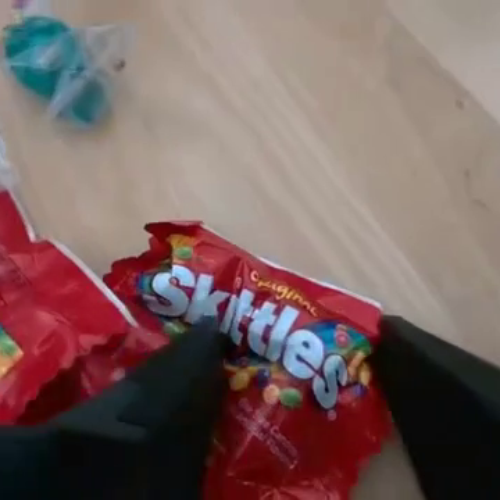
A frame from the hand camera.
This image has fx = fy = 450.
Prompt: can u tell if the teal sweet at [63, 59] is left or right of gripper
Response: left

Prompt: From the tips of the fingers, how far forward along the approach axis is the teal sweet at [63, 59]? (in inches)
Response: roughly 1.1 in

Prompt: Gripper vs the teal sweet at [63, 59] in the camera picture: move up or move down to point straight at it?
Response: up

